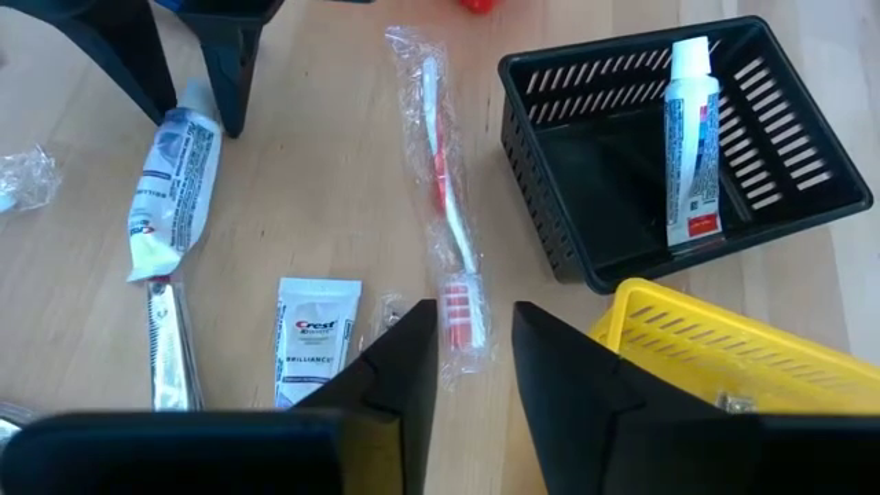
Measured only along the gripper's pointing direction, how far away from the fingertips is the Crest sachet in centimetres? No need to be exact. 7
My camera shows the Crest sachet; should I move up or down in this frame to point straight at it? down
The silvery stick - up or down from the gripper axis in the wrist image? down
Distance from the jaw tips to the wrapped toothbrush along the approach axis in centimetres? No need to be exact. 12
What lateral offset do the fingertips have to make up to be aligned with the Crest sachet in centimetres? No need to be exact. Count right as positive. -6
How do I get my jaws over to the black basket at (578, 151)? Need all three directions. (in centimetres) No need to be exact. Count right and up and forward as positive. [7, 2, 16]
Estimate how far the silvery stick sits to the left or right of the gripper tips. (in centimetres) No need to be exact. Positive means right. -12
